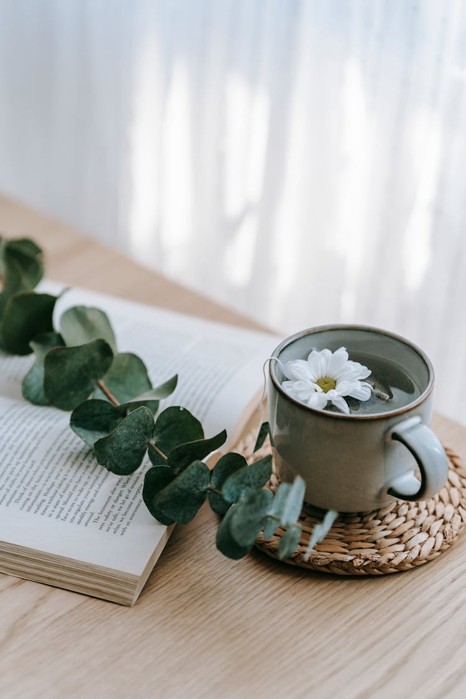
Before the grasp: does the mug handle fit within a 7 centimetres grip aperture? Reply YES or NO.
YES

Could you figure out which of the white daisy flower and the green leaf at pixel (38, 368) is farther away?
the green leaf

Find the true width of the ceramic mug at pixel (355, 438).
about 9.3 centimetres

Quick check: width of the white daisy flower?
about 4.4 centimetres

